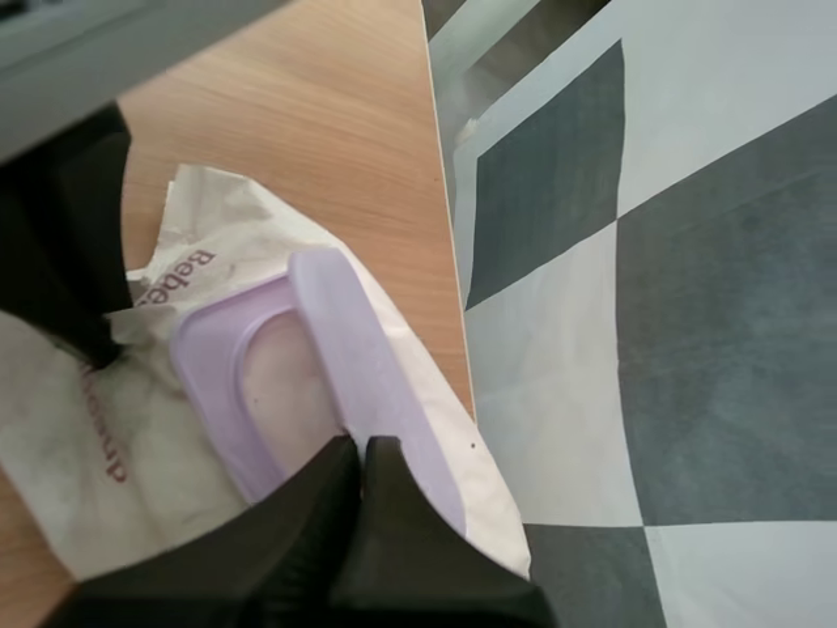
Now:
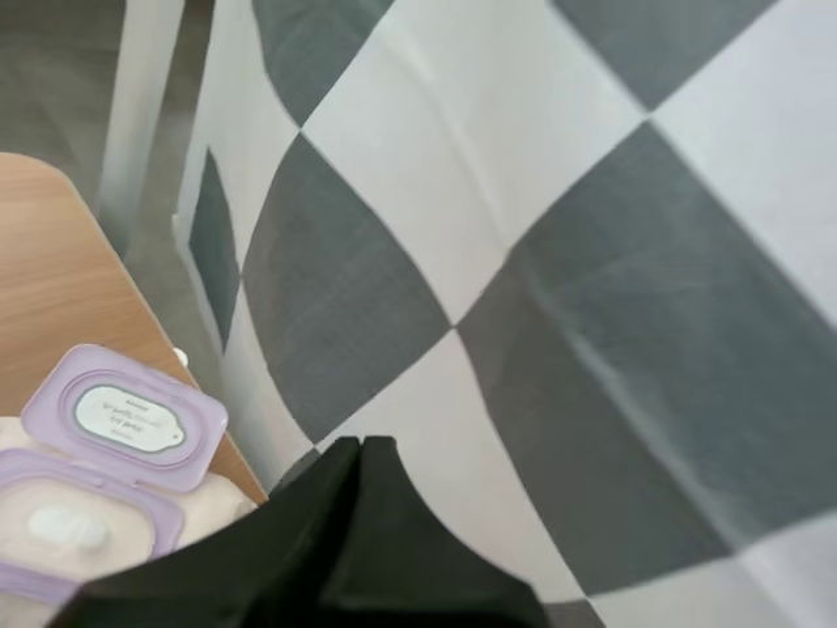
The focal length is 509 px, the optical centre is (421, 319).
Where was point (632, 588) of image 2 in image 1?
out of view
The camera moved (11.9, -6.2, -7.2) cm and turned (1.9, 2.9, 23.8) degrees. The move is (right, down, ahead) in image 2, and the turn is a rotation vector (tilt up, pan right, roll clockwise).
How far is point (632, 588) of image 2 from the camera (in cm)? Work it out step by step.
Same point in image 1: out of view, so can't triangulate
Depth by eye ≈ 20.1 cm
